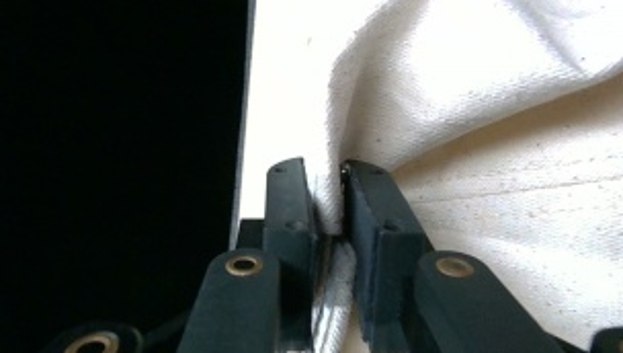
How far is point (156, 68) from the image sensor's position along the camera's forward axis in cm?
98.7

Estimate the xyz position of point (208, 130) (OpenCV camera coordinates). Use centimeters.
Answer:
(-25.4, -11.3, 107.7)

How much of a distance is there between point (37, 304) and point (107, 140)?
0.38 meters

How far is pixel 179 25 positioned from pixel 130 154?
31.7cm

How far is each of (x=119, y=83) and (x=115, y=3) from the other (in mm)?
170

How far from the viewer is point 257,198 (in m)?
0.60

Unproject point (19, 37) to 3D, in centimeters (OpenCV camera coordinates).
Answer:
(-57.4, -27.2, 83.4)

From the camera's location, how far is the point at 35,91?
2.832 ft

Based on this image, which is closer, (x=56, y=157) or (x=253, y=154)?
(x=253, y=154)

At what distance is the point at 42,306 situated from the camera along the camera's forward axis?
0.94 meters

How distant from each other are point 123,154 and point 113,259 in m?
0.24

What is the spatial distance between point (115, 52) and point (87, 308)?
22.79 inches

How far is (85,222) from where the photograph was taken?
37.59 inches

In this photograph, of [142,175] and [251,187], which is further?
[142,175]

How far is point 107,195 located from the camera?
972mm

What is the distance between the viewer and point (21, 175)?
0.87 meters

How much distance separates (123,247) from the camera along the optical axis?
101.0cm

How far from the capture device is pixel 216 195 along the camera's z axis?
1.10 metres

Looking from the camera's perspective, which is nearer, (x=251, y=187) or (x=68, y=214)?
(x=251, y=187)

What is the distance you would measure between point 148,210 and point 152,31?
40.8cm

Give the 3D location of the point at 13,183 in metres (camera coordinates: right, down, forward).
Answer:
(-0.606, 0.015, 0.867)
